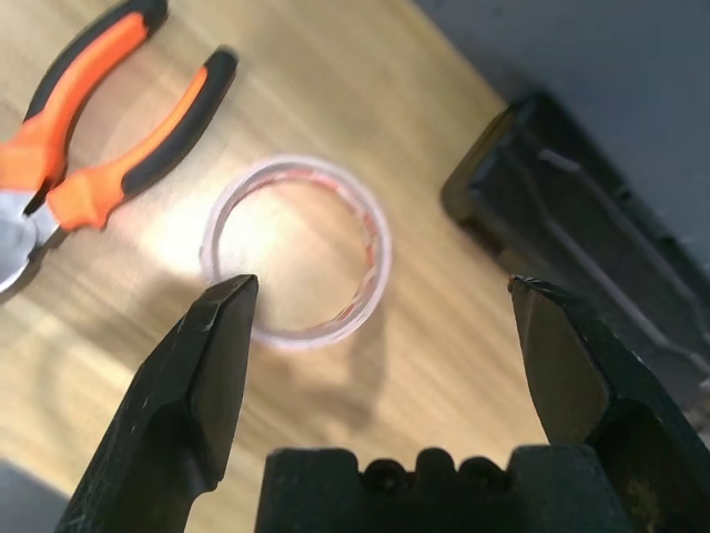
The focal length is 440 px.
the whitish tape roll at (297, 252) camera distance = 22 cm
distance between the surface at (405, 271) and the black box at (577, 234) = 9 cm
lens-to-black box at (577, 234) distance = 24 cm
farther object (the surface at (81, 267) | the surface at (405, 271)) = the surface at (405, 271)
the surface at (474, 218) depth (from camera) = 23 cm
the whitish tape roll at (297, 252) to the surface at (474, 218) straight line = 9 cm
camera range to the surface at (605, 119) = 23 cm
